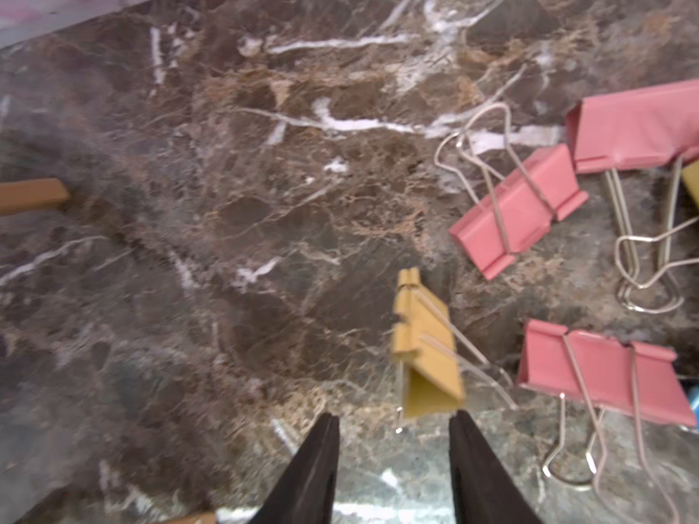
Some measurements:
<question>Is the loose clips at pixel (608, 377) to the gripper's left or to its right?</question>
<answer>right</answer>
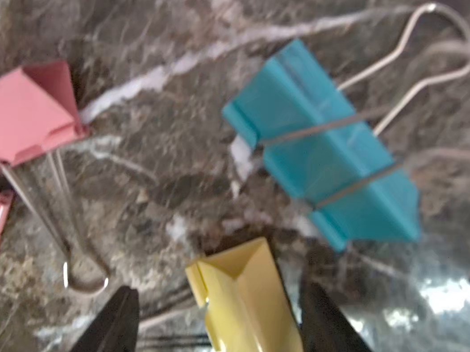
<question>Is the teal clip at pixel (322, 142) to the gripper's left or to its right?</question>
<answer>right</answer>
